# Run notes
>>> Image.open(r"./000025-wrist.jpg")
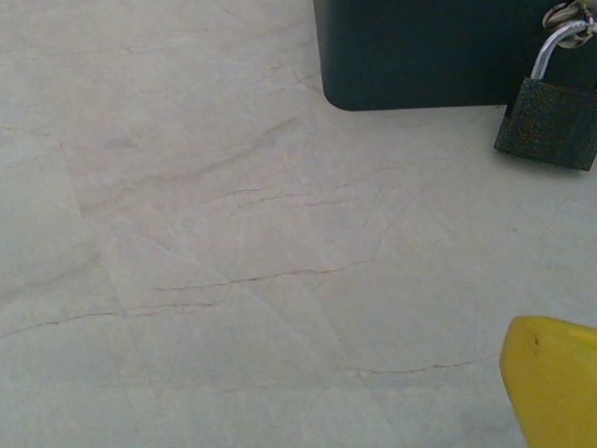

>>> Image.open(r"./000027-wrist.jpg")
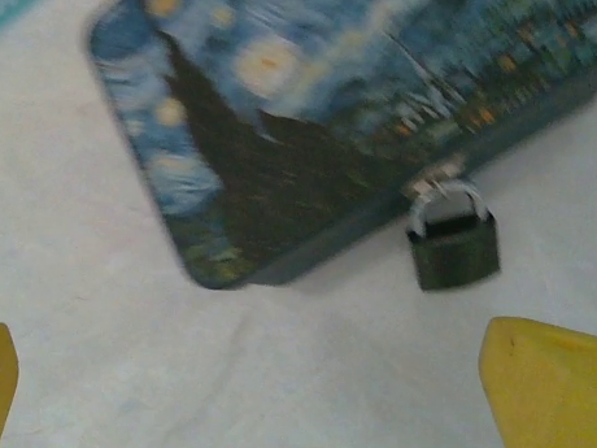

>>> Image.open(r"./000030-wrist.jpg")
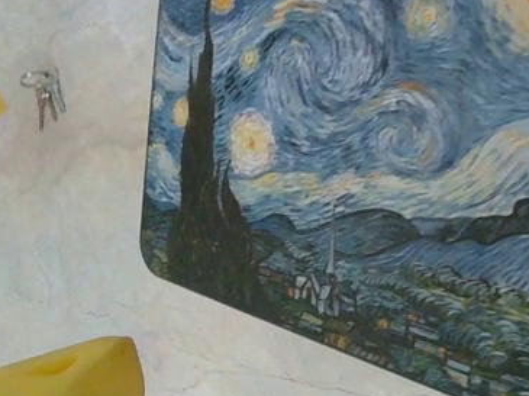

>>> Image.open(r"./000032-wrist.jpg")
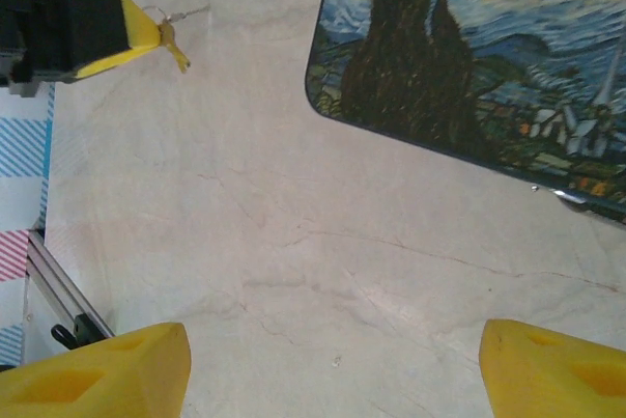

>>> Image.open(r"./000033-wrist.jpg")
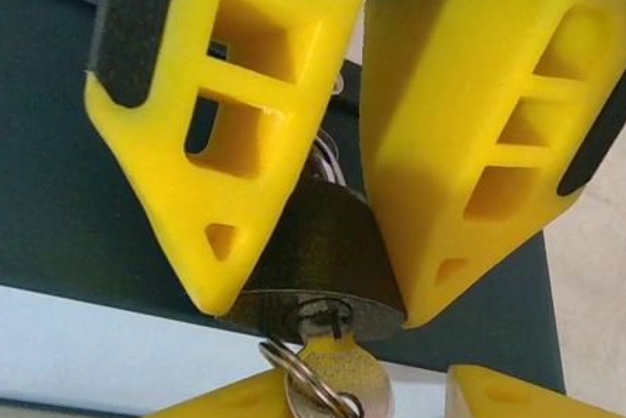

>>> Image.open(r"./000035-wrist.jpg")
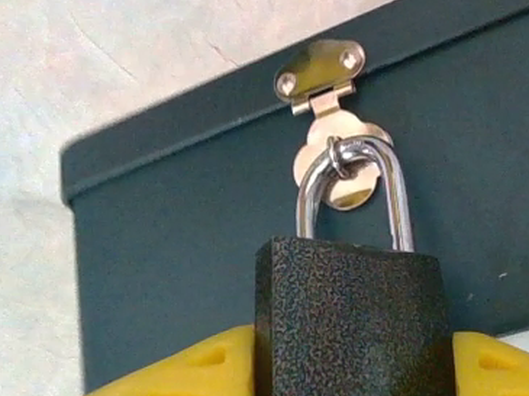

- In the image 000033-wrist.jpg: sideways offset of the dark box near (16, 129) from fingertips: left by 7.3 centimetres
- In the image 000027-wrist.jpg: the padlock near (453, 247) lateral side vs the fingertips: right
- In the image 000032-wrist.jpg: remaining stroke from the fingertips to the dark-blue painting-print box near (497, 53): 5.3 centimetres
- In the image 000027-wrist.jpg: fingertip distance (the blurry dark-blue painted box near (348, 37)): 11.4 centimetres
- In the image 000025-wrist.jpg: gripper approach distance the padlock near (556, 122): 9.4 centimetres
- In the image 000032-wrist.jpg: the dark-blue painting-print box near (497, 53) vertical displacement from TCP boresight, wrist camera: up by 5.6 centimetres
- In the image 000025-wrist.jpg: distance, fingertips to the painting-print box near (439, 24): 13.5 centimetres
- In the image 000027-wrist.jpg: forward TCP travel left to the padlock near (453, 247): 8.5 centimetres
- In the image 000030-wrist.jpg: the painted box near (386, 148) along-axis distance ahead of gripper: 8.0 centimetres
